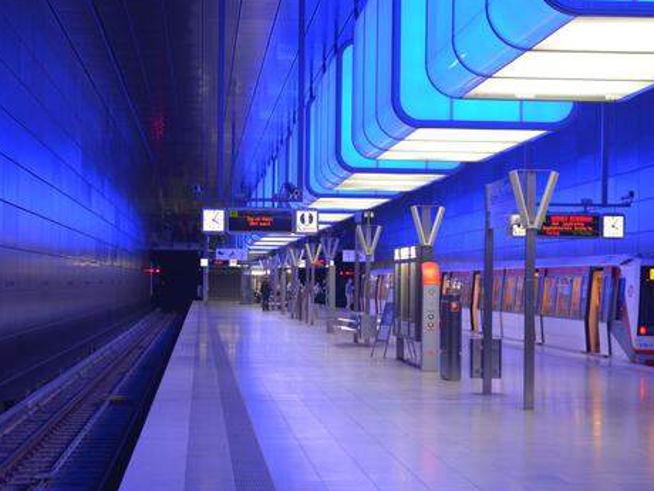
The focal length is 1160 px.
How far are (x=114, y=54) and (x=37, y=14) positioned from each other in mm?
9252

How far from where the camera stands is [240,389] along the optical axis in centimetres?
1658

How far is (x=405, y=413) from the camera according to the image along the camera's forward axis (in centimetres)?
1359

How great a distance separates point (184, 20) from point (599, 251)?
14201 millimetres

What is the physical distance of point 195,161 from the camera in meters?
57.2

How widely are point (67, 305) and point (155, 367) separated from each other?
3.52m

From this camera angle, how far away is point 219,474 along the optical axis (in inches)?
360

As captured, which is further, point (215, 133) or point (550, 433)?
point (215, 133)

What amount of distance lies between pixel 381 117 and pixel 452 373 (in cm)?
625

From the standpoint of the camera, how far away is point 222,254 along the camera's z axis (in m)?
65.3

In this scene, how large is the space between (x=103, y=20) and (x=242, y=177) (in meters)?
41.5

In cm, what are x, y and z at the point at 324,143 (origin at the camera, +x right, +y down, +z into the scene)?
(-6, -302, 3422)

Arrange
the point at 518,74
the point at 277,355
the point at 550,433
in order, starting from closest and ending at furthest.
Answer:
the point at 550,433, the point at 518,74, the point at 277,355

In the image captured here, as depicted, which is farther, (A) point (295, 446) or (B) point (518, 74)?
(B) point (518, 74)

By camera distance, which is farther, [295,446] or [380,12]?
[380,12]

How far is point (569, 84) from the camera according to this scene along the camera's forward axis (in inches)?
616

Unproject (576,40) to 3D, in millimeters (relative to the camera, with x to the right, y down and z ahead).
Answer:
(2741, -2249, 12692)

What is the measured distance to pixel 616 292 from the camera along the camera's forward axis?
86.1 feet

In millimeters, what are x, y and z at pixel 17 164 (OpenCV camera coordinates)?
(-5365, -1407, 20246)

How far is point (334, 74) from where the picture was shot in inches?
1320

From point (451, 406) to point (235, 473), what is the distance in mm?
5641

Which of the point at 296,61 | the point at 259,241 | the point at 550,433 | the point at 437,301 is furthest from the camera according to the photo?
the point at 259,241

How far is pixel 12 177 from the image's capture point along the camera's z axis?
19573mm
